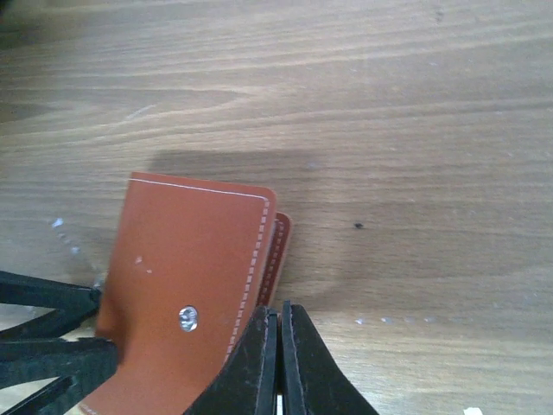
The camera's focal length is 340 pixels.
the depth at the surface at (152, 215)? I need it in centimeters. Just the number.
14.1

How far is the surface at (269, 219) from where the picture was taken? I need it in centimeters. Just the number.
12.0

So how far away from us is the surface at (441, 129) in this picture? I need it in centimeters. Just the number.
13.8

